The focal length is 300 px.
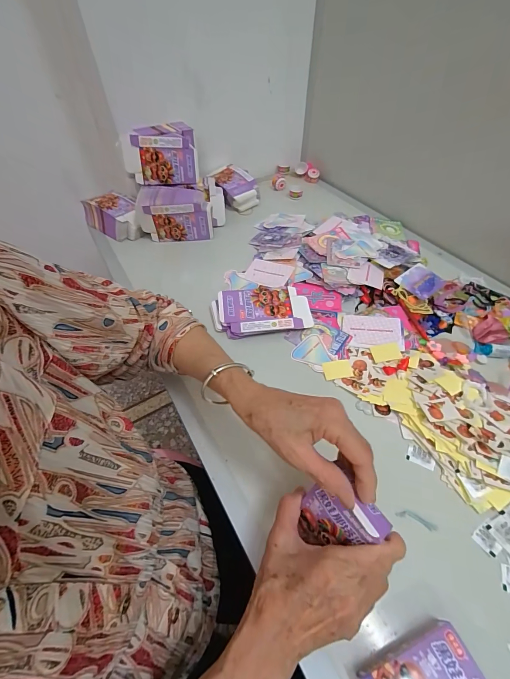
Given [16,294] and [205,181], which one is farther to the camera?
[205,181]

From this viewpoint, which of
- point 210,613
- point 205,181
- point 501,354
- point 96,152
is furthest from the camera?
point 96,152

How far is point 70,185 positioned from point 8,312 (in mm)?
855

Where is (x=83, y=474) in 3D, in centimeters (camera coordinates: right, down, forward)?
(-13.2, 10.4, 23.3)

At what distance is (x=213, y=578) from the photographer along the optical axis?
0.374m

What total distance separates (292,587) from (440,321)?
17.44 inches

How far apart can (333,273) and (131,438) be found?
43.0cm

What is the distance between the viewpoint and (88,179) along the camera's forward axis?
847mm

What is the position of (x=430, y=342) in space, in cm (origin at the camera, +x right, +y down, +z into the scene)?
(27.4, 0.4, 47.3)

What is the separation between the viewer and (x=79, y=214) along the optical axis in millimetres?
899

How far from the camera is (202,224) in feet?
2.131

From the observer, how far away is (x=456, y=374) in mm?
422

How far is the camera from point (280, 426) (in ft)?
0.817

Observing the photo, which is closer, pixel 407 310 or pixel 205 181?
pixel 407 310

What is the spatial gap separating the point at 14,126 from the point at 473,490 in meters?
1.175

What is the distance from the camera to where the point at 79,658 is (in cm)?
21.2

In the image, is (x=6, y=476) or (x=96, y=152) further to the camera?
(x=96, y=152)

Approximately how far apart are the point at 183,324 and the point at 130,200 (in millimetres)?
478

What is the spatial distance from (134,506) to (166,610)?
115mm

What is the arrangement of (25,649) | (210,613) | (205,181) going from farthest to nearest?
(205,181), (210,613), (25,649)

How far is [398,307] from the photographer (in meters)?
0.515

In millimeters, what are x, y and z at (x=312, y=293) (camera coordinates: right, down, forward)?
(103, -82, 542)

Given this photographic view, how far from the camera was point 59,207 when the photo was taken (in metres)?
0.880
